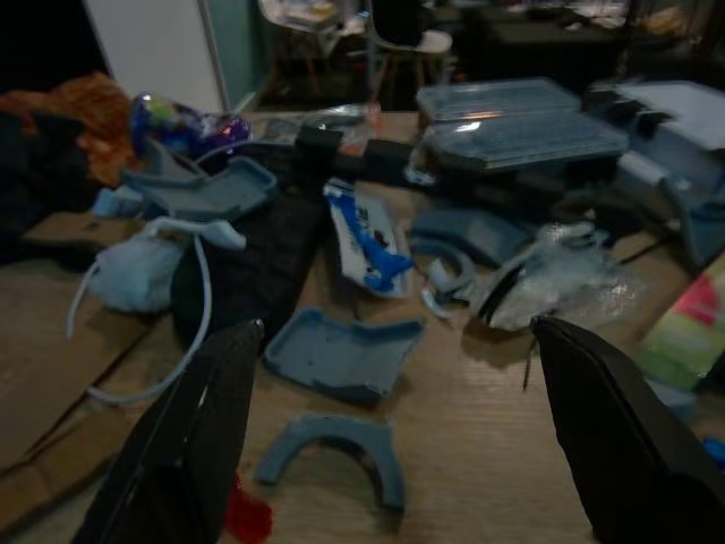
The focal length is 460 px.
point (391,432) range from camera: 8.0 inches
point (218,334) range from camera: 3.7 inches
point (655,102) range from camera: 17.6 inches
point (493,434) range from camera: 8.5 inches
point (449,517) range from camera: 7.3 inches
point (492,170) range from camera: 13.7 inches
